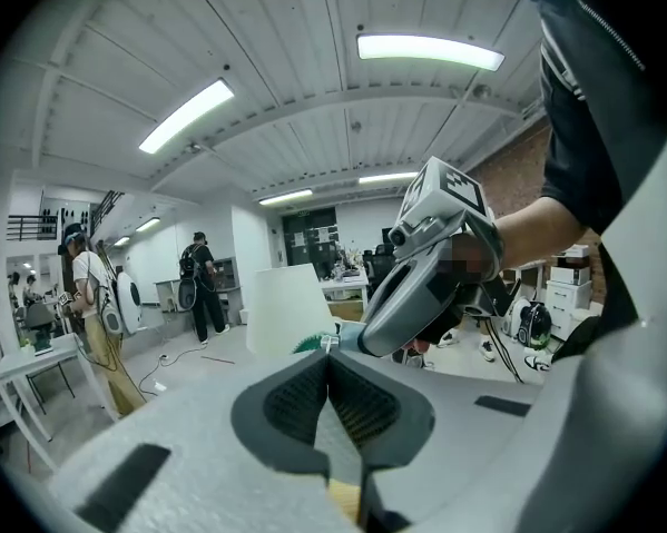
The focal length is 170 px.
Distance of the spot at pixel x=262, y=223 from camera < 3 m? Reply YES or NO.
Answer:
NO
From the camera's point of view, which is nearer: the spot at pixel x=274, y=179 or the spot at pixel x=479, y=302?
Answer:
the spot at pixel x=479, y=302
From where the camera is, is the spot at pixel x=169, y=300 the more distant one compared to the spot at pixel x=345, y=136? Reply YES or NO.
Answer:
YES
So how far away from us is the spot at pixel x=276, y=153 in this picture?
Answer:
2.4 m
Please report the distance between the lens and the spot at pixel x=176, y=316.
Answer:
2.6 m
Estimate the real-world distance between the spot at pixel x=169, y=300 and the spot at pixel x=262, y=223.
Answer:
3.1 m
